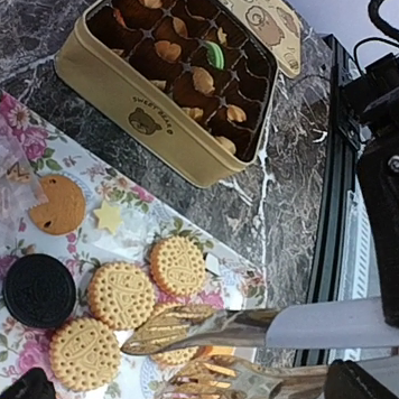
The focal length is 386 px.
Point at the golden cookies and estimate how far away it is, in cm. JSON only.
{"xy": [121, 295], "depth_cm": 24.8}
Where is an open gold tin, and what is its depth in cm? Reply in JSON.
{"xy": [129, 82], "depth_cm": 27.7}
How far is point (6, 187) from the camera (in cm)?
22.7
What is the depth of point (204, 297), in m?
0.305
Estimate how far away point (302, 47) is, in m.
0.616
